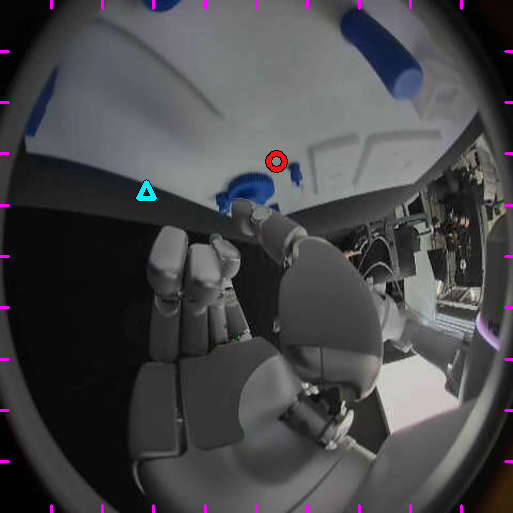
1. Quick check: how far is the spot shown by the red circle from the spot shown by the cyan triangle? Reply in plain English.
Straight line: 16.2 cm.
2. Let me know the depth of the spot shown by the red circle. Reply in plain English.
About 14.1 cm.
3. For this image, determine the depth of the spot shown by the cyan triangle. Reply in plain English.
Looks like 14.9 cm.
